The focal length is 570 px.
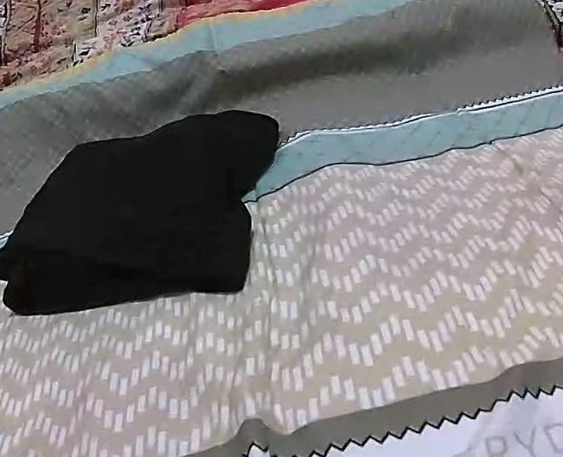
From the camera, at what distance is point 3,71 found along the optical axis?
89.9cm

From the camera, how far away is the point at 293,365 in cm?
32.2

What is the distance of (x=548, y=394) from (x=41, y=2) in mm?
1120

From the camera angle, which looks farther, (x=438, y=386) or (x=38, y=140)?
(x=38, y=140)

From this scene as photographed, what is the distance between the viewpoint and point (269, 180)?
1.736 feet

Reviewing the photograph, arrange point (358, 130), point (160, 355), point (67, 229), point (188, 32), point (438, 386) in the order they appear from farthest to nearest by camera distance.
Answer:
point (188, 32), point (358, 130), point (67, 229), point (160, 355), point (438, 386)

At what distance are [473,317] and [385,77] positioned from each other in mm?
428

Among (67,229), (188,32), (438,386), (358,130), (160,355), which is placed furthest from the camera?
(188,32)

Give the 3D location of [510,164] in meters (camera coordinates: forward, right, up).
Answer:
(0.469, 0.200, 0.061)

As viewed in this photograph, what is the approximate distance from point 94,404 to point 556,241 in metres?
0.328

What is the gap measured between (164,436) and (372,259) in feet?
0.600

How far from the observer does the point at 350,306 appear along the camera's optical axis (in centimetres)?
35.3

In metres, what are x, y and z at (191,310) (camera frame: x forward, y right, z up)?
(0.396, -0.063, -0.058)

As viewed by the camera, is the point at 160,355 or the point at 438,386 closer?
the point at 438,386

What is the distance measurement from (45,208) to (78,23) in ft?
2.166

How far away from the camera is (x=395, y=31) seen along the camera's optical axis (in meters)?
0.688

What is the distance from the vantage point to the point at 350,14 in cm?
71.1

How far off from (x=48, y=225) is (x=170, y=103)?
28.4 centimetres

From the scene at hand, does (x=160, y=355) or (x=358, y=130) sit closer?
(x=160, y=355)

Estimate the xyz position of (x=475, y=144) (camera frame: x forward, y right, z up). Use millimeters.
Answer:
(512, 183, 82)

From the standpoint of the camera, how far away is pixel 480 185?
45.1cm

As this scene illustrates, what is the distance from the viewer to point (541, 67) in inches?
24.97

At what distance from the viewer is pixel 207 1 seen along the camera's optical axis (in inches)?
38.63
